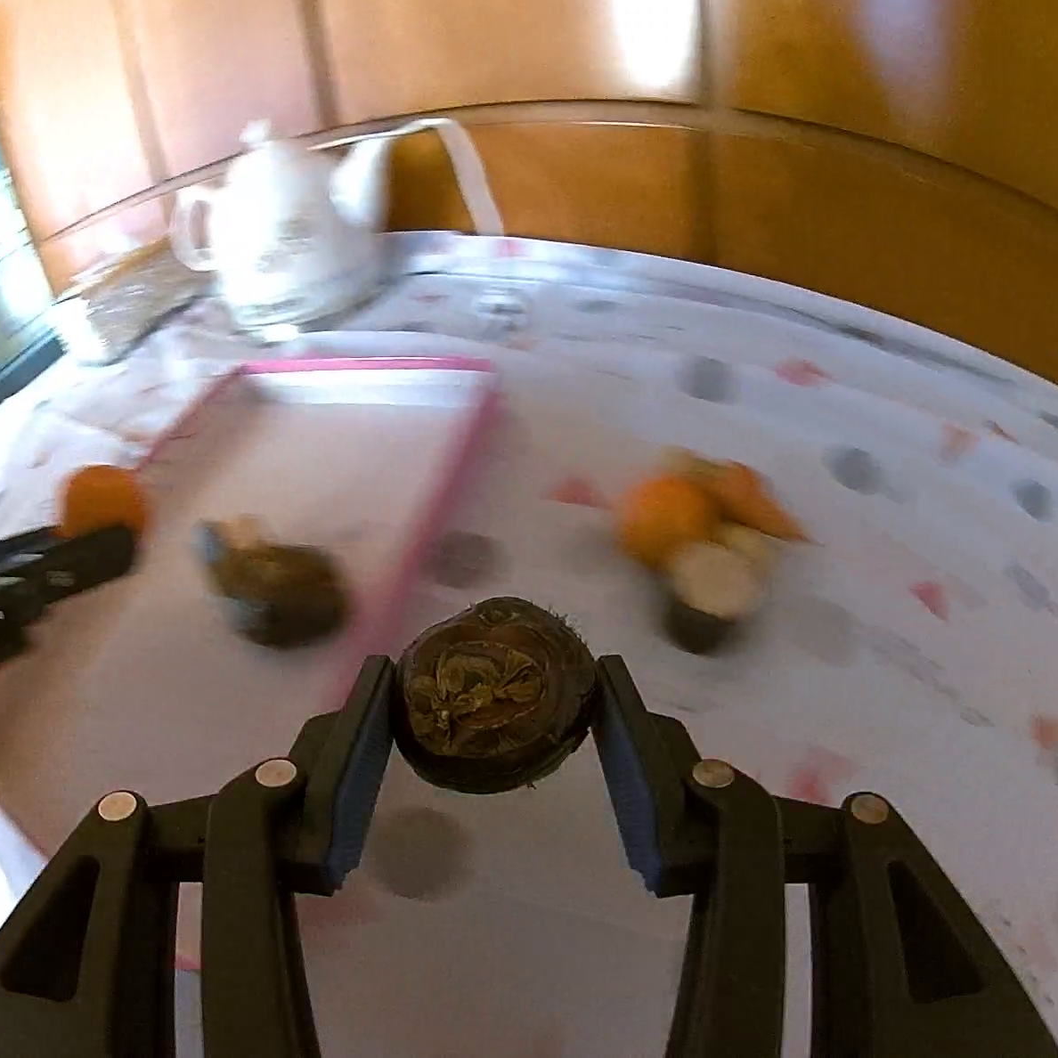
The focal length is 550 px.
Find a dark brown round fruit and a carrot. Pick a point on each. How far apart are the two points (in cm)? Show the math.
Dark brown round fruit: at (496, 707), depth: about 9.6 cm
Carrot: at (763, 502), depth: about 20.2 cm
Difference in the image plane: about 11.7 cm
Depth difference = 20.2 - 9.6 = 10.6 cm
Straight-line distance = sqrt(difference in the image plane^2 + depth difference^2) = sqrt(11.7^2 + 10.6^2) = 15.8 cm
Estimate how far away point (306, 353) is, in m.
0.372
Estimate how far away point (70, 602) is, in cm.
23.0
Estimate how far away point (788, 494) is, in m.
0.242
